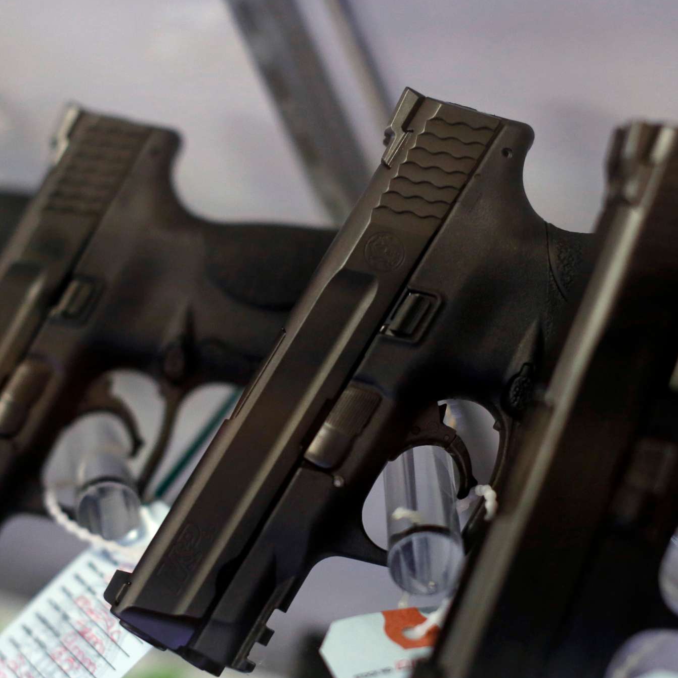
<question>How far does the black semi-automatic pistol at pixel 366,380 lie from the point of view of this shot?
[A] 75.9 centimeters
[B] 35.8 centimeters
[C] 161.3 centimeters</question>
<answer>[B] 35.8 centimeters</answer>
